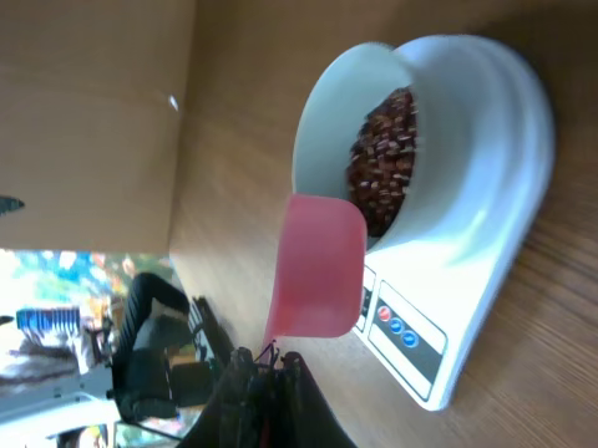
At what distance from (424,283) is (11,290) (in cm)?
287.2

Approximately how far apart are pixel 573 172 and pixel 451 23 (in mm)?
135

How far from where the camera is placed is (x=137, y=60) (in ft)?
2.898

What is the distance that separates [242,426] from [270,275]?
450mm

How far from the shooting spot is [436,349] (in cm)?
25.4

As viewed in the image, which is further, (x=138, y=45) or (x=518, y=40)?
(x=138, y=45)

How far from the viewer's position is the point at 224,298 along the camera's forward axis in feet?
2.161

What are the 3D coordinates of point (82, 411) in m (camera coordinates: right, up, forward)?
(-0.272, -0.236, 0.491)

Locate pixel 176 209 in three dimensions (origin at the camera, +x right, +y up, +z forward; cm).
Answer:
(-30.6, 3.5, 98.9)

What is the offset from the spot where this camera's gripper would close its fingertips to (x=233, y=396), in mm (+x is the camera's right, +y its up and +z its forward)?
(-6, 5, -26)

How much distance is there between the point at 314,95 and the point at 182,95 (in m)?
0.776

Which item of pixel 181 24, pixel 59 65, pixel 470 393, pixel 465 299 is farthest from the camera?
pixel 181 24

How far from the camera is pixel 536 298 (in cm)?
22.3

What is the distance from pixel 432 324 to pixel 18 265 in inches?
110.07

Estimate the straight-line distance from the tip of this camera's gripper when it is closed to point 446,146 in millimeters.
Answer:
149

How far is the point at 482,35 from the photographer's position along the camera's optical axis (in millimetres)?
257

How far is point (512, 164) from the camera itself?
0.206 metres

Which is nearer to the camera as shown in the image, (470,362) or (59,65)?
(470,362)

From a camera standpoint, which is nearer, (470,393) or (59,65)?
(470,393)

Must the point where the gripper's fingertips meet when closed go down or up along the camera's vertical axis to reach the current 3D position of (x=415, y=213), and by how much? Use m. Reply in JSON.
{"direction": "up", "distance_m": 0.040}

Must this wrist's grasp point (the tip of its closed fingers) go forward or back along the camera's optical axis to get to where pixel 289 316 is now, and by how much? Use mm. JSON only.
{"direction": "forward", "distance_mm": 21}

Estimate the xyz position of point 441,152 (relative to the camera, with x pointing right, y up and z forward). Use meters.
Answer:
(0.068, 0.034, 0.197)

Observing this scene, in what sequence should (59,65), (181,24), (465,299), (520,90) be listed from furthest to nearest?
(181,24), (59,65), (465,299), (520,90)

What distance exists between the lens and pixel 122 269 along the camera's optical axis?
2.677m

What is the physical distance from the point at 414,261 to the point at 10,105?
3.027 ft

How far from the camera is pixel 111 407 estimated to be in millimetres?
499

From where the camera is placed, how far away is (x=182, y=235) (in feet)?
3.041
